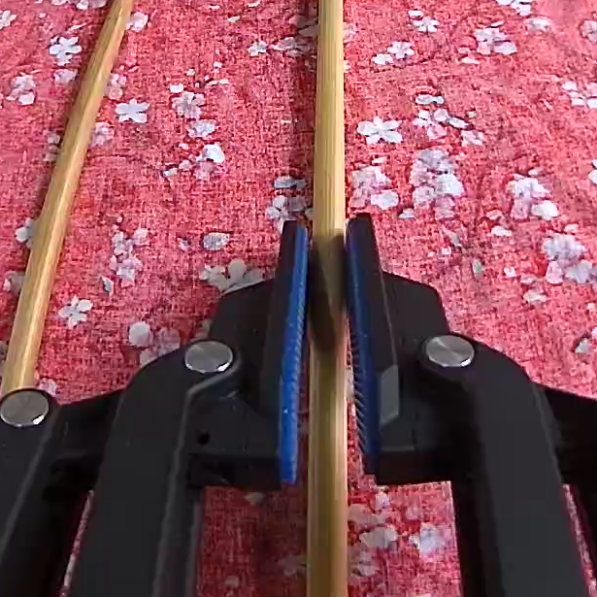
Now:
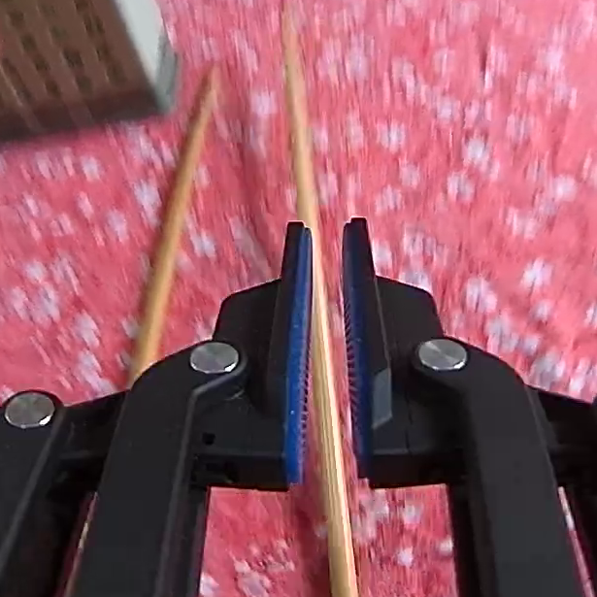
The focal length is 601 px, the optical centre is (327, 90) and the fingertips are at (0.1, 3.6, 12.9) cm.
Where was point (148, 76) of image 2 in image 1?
out of view
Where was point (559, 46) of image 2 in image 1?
out of view
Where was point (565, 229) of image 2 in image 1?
out of view
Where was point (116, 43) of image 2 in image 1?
out of view
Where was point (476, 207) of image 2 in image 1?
[518, 69]
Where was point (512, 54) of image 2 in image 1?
out of view
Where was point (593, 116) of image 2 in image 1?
out of view
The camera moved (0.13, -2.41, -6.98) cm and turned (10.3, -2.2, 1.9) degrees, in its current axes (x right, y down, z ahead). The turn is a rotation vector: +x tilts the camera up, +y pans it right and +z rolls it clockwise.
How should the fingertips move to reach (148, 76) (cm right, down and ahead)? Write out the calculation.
In image 1: out of view, so can't triangulate
Estimated depth ~ 28.1 cm
Right of the camera ~ -8.6 cm
Down from the camera ~ -0.7 cm
Offset = (right, down, depth) - fingertips = (-8.6, -0.7, 28.1) - (0.1, 3.6, 12.9) = (-8.7, -4.3, 15.2) cm
If I closed now, would that point be between the fingertips? no
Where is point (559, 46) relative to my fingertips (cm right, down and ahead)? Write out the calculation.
In image 1: out of view, so can't triangulate
Estimated depth ~ 29.4 cm
Right of the camera ~ 12.0 cm
Down from the camera ~ -2.3 cm
Offset = (right, down, depth) - fingertips = (12.0, -2.3, 29.4) - (0.1, 3.6, 12.9) = (11.9, -5.9, 16.5) cm
If I closed now, would that point be between the fingertips? no
